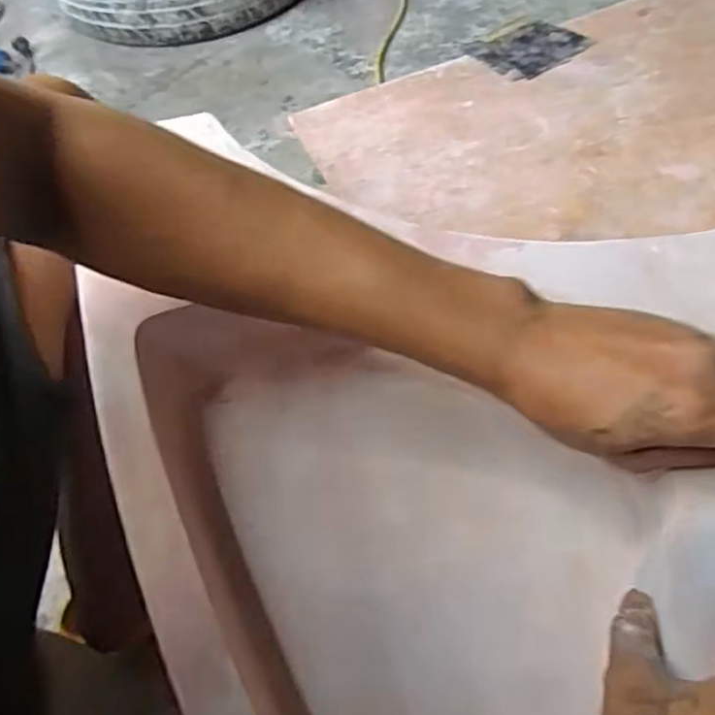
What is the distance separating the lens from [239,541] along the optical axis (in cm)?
40.3

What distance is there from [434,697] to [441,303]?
199 millimetres

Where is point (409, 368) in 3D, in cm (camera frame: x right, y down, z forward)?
(3.7, 0.6, 45.6)

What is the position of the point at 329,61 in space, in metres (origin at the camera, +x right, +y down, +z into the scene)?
(-0.052, -0.571, 1.262)

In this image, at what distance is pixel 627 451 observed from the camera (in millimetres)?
296

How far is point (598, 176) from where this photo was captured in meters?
0.62

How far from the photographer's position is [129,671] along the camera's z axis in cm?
65.4

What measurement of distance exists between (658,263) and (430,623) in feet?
0.79

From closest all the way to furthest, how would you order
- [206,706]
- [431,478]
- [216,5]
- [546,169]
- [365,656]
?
[206,706] → [365,656] → [431,478] → [546,169] → [216,5]

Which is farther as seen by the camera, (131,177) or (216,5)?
(216,5)

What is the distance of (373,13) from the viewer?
4.577ft

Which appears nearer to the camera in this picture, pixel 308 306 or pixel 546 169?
pixel 308 306

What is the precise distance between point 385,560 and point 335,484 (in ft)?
0.18

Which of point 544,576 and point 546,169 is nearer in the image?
point 544,576

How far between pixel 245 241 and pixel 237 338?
0.505ft

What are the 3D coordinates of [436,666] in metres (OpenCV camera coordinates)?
(0.042, 0.158, 0.355)

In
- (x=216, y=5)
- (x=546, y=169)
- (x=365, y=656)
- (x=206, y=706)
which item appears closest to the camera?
(x=206, y=706)

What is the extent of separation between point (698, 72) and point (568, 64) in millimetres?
143

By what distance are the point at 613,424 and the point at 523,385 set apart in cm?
4.4

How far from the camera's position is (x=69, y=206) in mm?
303

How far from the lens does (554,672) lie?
34.1 centimetres

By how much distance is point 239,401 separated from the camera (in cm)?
45.6

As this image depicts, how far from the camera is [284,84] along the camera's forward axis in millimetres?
1238
